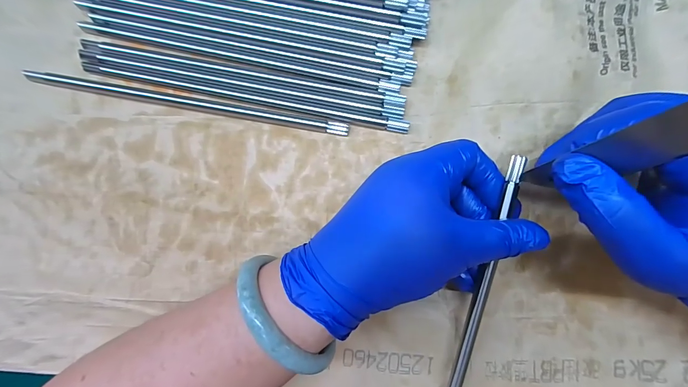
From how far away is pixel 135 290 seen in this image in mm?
219

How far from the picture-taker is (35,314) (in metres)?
0.23

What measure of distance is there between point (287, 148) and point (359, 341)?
133 mm

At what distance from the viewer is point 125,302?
22.5 centimetres

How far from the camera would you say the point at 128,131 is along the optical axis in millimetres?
236

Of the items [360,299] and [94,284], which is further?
[94,284]

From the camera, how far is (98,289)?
8.68 inches

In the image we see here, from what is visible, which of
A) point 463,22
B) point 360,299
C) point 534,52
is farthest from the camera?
point 463,22

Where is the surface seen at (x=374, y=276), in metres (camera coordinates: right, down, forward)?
(0.013, 0.036, 0.142)

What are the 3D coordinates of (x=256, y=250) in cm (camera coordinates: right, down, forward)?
(-5.6, 3.7, 21.0)

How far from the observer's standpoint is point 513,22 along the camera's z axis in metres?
0.19

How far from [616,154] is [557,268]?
0.10m

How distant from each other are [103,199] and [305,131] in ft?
0.48

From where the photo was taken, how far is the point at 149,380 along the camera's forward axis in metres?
0.15

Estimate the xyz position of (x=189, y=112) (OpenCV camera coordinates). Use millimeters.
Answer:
(-108, -57, 228)

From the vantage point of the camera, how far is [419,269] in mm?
148

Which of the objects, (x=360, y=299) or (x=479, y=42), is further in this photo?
(x=479, y=42)

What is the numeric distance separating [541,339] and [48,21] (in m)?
0.41

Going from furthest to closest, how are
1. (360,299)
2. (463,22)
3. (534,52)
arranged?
1. (463,22)
2. (534,52)
3. (360,299)

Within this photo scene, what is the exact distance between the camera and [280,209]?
0.22m

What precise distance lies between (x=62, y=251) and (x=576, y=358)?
339 millimetres

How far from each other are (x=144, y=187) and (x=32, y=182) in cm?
8.2

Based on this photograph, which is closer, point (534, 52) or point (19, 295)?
point (534, 52)
